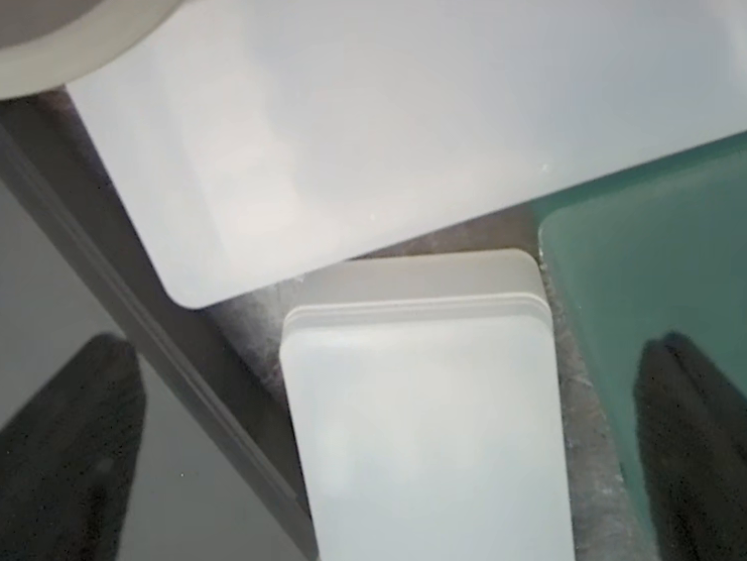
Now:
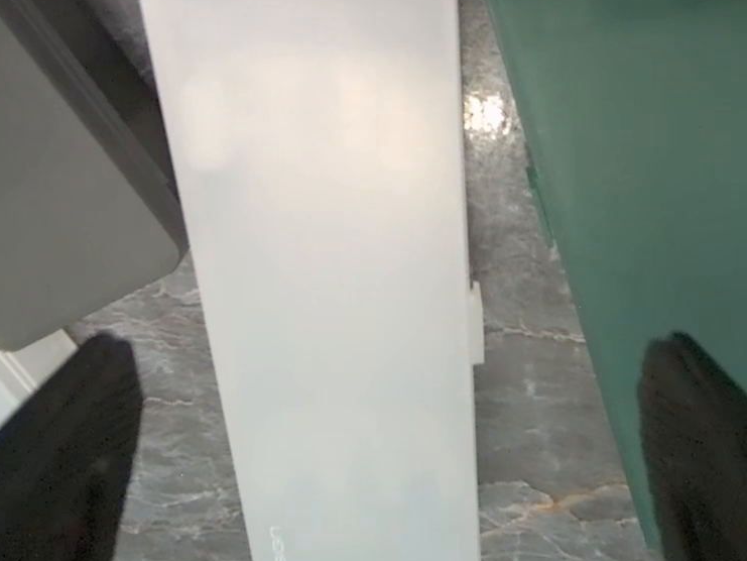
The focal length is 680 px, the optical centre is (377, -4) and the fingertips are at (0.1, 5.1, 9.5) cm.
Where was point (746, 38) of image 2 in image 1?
out of view
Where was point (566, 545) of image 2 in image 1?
out of view
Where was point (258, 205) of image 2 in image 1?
[381, 521]
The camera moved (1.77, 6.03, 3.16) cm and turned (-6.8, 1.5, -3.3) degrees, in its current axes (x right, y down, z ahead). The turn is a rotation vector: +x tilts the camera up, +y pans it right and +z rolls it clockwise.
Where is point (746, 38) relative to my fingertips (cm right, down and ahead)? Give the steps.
Match in image 1: out of view, so can't triangulate
Depth by eye ≈ 13.5 cm
Right of the camera = (x − centre x) × depth ÷ focal length = (746 − 377) × 13.5 ÷ 680 = 7.3 cm
Down from the camera = (y − centre y) × depth ÷ focal length = (38 − (-4)) × 13.5 ÷ 680 = 0.8 cm
Offset = (right, down, depth) − fingertips = (7.3, 0.8, 13.5) − (0.1, 5.1, 9.5) = (7.2, -4.3, 4.0) cm
Would the fingertips close on that exact spot? no
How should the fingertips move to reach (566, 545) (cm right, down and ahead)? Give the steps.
Match in image 1: out of view, so can't triangulate
Depth by eye ≈ 22.4 cm
Right of the camera ≈ 6.2 cm
Down from the camera ≈ 16.9 cm
Offset = (right, down, depth) − fingertips = (6.2, 16.9, 22.4) − (0.1, 5.1, 9.5) = (6.1, 11.8, 12.9) cm
Would the fingertips close on that exact spot? no
